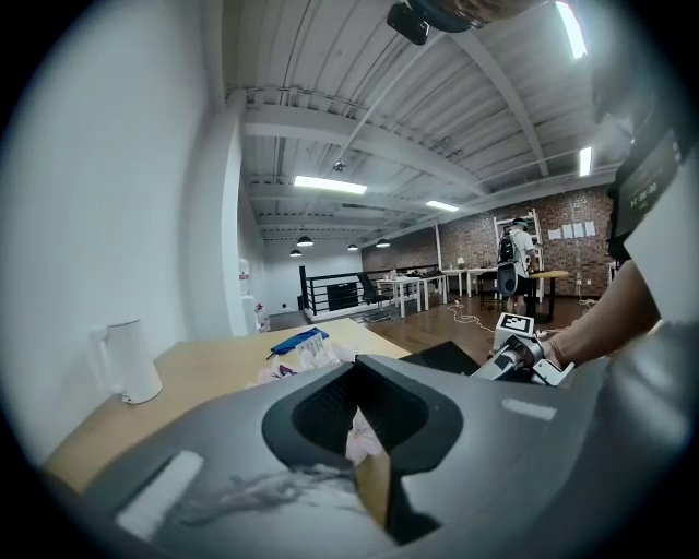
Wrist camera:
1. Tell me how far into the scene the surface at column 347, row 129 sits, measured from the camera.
158.8 cm
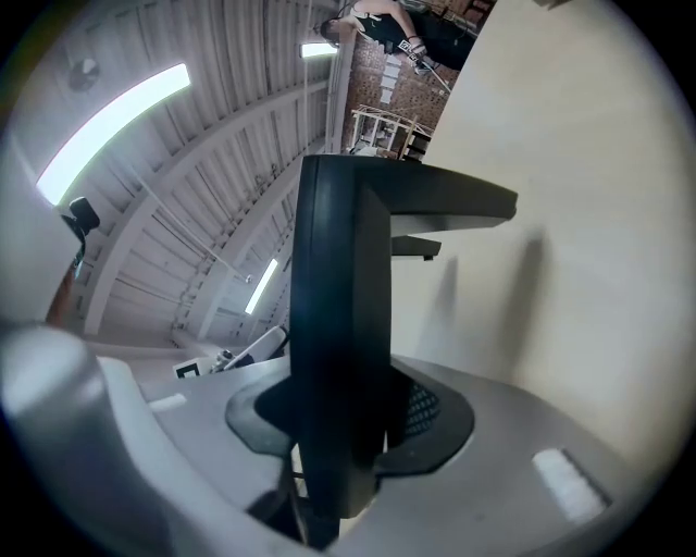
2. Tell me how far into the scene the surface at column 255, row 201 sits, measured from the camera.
264.7 cm
